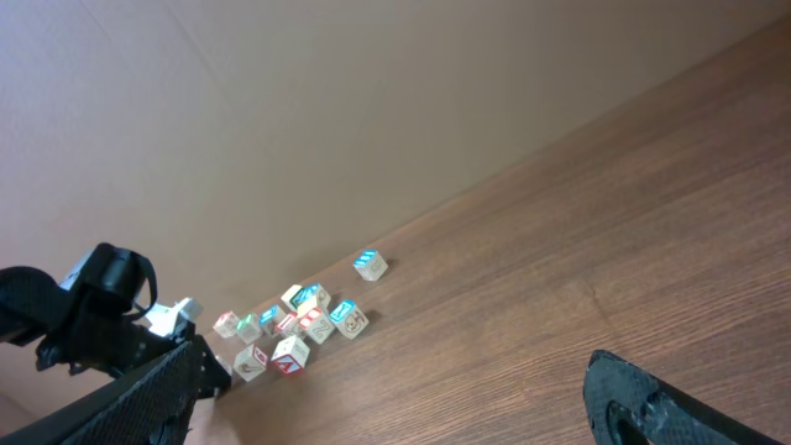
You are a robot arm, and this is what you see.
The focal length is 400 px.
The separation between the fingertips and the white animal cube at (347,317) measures 37.6 cm.
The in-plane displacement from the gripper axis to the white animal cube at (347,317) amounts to 5.2 cm left and 21.9 cm down.
